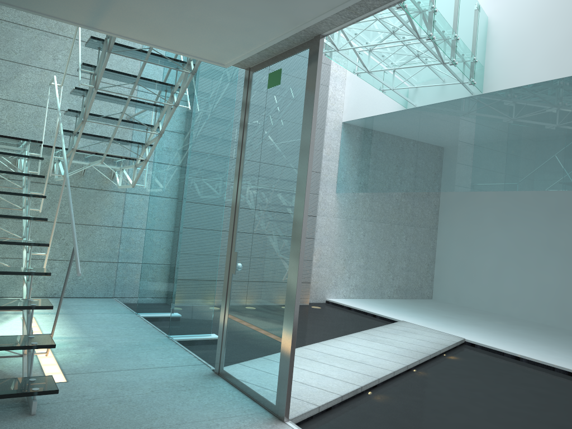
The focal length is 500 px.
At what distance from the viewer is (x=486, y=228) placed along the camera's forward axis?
7801 millimetres

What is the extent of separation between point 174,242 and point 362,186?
11.3 feet

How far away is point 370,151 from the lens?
686cm

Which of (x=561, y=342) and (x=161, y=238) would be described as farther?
(x=561, y=342)

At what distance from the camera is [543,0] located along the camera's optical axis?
493cm

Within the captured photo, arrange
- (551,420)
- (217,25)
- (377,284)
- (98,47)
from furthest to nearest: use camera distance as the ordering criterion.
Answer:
(377,284), (98,47), (551,420), (217,25)

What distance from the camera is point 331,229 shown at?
24.1 feet

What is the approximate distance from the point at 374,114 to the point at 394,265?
2603 millimetres

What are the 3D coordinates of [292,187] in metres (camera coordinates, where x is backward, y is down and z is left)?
(-2.73, -0.05, -0.04)

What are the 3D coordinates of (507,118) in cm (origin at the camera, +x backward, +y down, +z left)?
(-513, -82, -229)

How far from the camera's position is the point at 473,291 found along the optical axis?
7.86m

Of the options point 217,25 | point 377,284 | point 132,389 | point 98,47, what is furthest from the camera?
point 377,284

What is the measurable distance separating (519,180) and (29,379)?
14.7 feet

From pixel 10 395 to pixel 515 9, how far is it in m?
5.50

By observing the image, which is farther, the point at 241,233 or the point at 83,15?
the point at 241,233

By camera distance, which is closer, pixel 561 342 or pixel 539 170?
pixel 539 170

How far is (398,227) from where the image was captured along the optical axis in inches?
319

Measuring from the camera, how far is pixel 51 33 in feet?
17.4

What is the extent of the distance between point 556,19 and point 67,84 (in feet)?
16.6

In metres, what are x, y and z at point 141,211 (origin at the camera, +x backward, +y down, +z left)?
(-5.10, 0.15, 1.49)

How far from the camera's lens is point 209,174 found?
3.74m

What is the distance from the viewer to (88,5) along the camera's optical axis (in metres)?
2.47

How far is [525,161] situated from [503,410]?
259 centimetres
